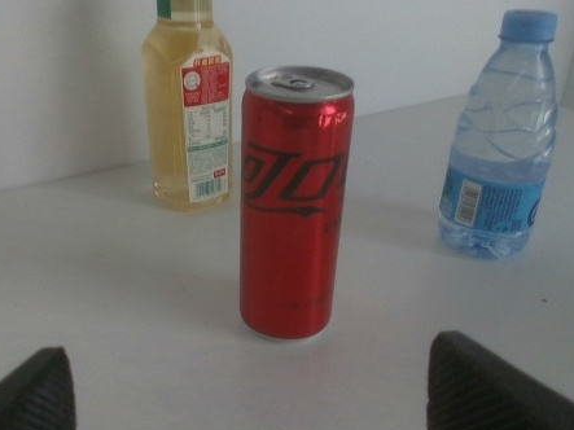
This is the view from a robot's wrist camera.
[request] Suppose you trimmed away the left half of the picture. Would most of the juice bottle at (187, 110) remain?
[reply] no
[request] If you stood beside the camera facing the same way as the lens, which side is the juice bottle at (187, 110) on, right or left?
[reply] left
